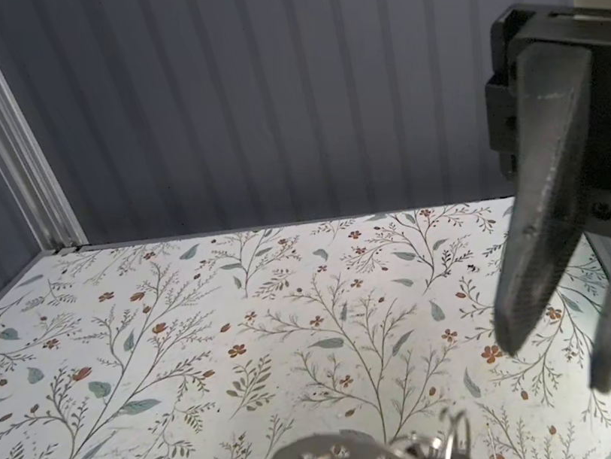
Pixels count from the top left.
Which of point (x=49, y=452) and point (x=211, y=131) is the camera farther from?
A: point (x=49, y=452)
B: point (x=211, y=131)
B
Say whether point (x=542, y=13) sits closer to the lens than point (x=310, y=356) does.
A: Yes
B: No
A
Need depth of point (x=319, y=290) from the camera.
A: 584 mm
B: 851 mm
A
